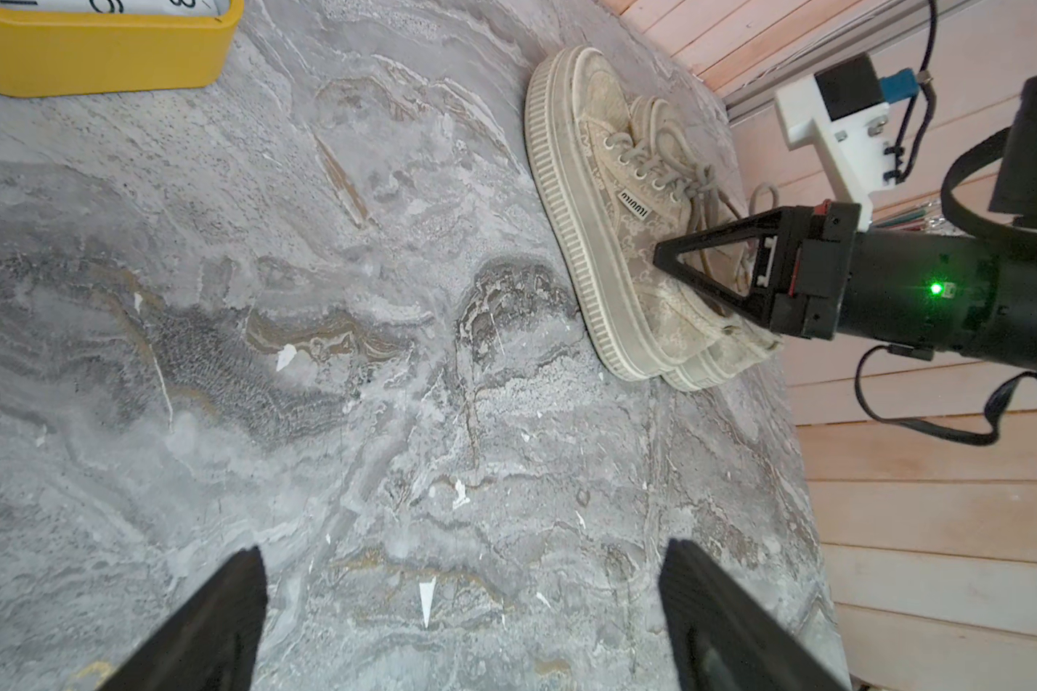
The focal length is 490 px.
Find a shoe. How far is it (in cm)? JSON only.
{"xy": [616, 200], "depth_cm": 35.7}
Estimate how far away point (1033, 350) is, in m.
0.223
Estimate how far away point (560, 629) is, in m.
0.286
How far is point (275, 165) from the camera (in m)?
0.244
